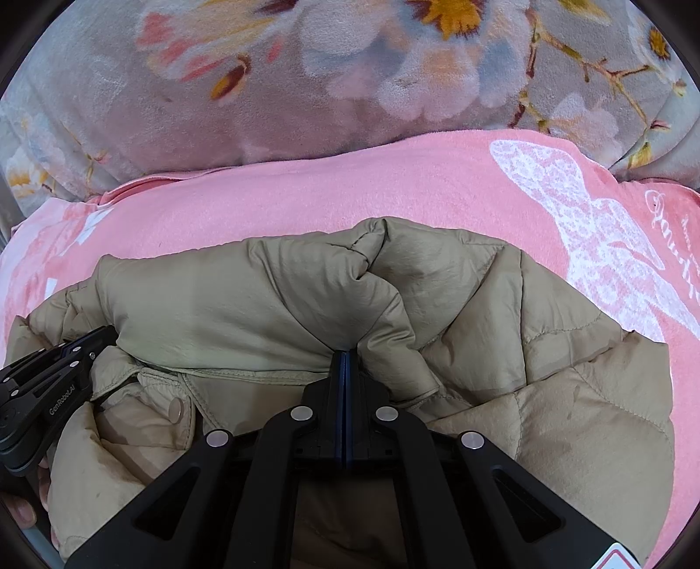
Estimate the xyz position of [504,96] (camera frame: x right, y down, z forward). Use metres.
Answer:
(0.162, -0.210, 0.196)

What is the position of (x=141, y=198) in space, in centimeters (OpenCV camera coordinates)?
(-27.5, -12.5, 25.8)

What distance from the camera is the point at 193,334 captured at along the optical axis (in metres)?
0.105

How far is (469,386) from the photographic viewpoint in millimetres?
88

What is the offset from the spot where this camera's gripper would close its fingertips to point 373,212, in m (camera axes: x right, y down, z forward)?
(0.013, -0.087, 0.033)

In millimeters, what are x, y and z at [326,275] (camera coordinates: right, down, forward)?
(-9, -7, 97)

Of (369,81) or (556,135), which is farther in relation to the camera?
(556,135)

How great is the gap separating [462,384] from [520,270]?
0.051 m

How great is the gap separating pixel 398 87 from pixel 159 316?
0.258m

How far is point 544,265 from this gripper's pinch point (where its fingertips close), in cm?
13.1

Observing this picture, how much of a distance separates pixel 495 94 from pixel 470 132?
5.6cm

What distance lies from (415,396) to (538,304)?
0.199ft

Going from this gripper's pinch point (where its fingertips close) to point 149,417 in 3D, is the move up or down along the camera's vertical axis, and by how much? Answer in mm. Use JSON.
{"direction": "down", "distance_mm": 23}

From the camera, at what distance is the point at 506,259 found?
0.096 metres

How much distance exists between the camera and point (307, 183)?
0.676 ft

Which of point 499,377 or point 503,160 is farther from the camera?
point 503,160

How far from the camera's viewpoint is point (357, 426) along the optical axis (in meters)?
0.072

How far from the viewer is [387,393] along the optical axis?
0.086 m

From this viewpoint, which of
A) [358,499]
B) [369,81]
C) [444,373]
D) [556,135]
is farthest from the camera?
[556,135]

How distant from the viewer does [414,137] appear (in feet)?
0.819

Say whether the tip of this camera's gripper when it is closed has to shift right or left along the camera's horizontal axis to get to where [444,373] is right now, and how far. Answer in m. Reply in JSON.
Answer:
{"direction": "right", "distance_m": 0.034}

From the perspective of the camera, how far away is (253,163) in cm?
27.4

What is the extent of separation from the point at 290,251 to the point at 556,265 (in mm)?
159

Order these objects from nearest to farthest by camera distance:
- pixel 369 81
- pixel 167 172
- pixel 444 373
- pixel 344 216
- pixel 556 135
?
1. pixel 444 373
2. pixel 344 216
3. pixel 369 81
4. pixel 556 135
5. pixel 167 172

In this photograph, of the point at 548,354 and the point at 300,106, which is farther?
the point at 300,106

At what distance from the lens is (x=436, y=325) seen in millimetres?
103

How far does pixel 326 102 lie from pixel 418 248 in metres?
0.200
